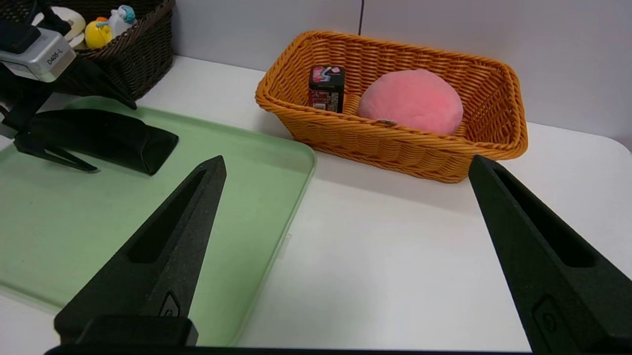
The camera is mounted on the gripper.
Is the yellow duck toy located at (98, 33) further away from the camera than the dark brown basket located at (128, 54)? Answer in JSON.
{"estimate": true}
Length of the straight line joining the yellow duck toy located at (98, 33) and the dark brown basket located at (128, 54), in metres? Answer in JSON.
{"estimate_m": 0.127}
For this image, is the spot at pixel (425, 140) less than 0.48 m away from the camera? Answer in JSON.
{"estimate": true}
